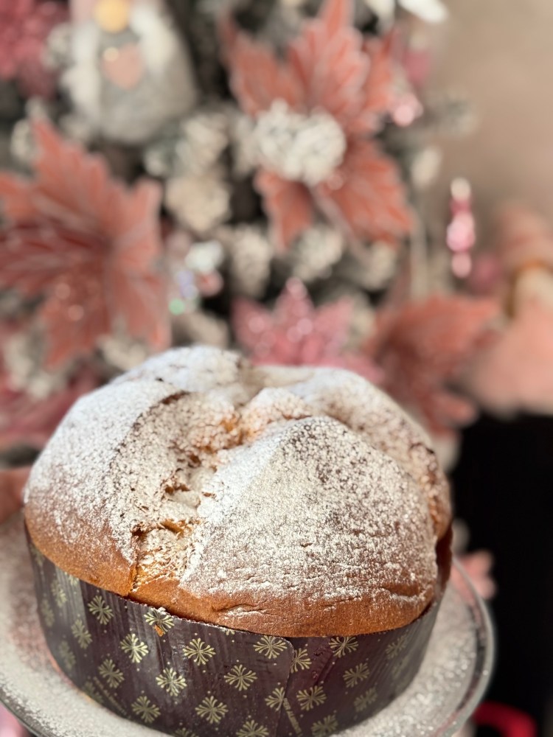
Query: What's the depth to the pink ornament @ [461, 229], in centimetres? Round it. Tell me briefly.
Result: The distance from the camera to the pink ornament @ [461, 229] is 116 cm.
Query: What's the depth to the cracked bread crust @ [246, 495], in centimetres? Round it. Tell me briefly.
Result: The distance from the camera to the cracked bread crust @ [246, 495] is 65 cm.
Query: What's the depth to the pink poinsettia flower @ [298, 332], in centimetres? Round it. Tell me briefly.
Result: The distance from the camera to the pink poinsettia flower @ [298, 332] is 97 cm.
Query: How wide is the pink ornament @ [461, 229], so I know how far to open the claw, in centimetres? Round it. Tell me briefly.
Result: The true width of the pink ornament @ [461, 229] is 3 cm.
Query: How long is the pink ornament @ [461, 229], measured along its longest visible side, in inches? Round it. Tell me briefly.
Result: The span of the pink ornament @ [461, 229] along its longest direction is 4 in.
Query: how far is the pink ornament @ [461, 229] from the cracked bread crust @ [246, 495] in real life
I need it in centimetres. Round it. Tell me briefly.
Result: Going straight from the cracked bread crust @ [246, 495] to the pink ornament @ [461, 229] covers 58 cm.
